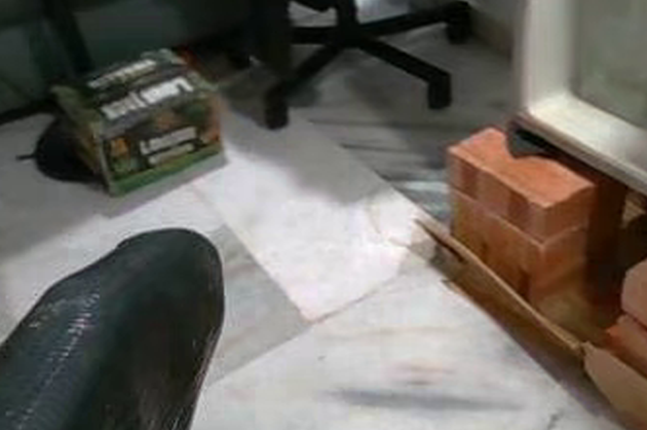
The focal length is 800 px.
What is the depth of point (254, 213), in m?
1.316
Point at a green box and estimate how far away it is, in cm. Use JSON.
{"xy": [141, 117], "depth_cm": 132.0}
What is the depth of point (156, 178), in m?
1.391
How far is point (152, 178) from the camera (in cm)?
138.6
